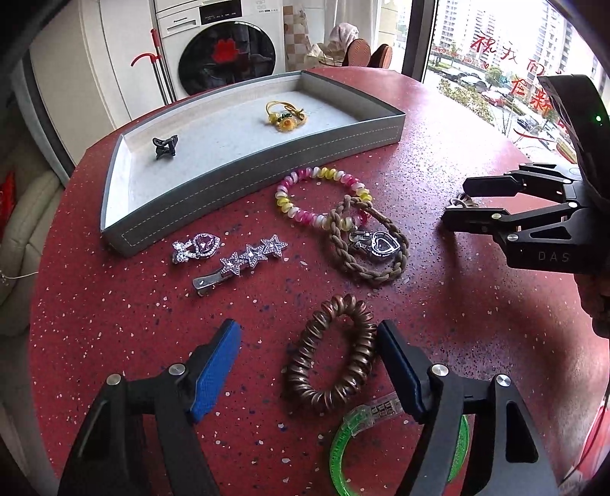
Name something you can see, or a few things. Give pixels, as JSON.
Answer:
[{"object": "daylit window", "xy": [496, 57]}, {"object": "coil band", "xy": [332, 355]}]

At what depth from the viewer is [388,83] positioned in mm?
356

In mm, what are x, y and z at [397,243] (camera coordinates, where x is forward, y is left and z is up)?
(142, -57, 11)

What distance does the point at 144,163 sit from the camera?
21.0 cm

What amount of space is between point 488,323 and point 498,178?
12.1cm

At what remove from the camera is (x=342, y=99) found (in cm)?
25.5

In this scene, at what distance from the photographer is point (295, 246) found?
15.1cm

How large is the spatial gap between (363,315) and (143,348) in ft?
0.44

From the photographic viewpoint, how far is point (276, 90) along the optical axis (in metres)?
0.29

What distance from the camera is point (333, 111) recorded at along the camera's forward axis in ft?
0.82

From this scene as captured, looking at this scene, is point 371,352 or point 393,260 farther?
point 393,260

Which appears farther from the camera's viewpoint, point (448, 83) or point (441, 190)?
point (448, 83)

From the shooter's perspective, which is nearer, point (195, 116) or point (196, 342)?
point (196, 342)

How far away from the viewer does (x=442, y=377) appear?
0.214 feet

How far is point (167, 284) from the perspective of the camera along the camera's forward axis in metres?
0.14

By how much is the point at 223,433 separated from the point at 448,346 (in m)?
0.14

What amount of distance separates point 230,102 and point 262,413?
359 mm

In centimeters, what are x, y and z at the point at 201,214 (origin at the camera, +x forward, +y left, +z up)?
(16.2, 8.0, 3.5)
